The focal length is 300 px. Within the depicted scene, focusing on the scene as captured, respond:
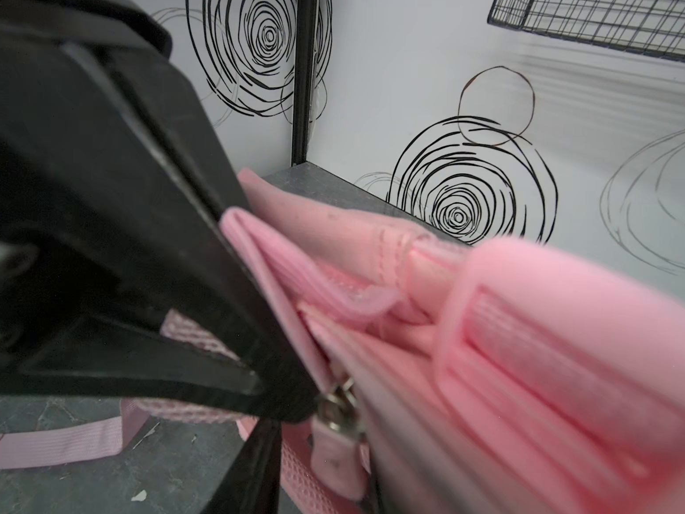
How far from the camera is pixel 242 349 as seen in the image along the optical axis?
6.0 cm

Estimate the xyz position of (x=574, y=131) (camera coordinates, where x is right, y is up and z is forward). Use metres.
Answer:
(0.350, 0.179, 0.471)

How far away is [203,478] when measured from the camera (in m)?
0.24

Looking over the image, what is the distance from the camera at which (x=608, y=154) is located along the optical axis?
1.502 ft

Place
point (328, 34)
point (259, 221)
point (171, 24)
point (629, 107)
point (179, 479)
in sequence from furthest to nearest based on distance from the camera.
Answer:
point (328, 34)
point (171, 24)
point (629, 107)
point (179, 479)
point (259, 221)

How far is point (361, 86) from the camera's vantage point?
65.6 cm

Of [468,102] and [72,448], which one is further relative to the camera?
[468,102]

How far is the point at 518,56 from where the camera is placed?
47.9cm

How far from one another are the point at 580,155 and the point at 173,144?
1.939 ft

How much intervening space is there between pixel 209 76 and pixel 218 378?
62.8 cm

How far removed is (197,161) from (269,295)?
2.9 cm

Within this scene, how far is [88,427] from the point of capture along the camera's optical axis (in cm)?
25.2

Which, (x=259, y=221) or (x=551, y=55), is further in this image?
(x=551, y=55)

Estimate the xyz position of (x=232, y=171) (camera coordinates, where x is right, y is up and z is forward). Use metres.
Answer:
(-0.026, 0.019, 0.068)

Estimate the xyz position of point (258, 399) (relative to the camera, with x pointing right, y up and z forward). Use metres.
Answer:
(-0.020, -0.031, 0.068)

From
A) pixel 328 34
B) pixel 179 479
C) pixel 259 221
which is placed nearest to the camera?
pixel 259 221

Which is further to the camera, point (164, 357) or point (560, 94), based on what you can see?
point (560, 94)

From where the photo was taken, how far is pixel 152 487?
0.761ft

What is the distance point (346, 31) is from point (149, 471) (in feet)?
2.49

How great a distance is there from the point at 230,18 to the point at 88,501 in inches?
26.14

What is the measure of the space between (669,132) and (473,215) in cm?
26.5

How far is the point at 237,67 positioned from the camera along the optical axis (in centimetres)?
57.5

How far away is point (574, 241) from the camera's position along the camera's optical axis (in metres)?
0.52
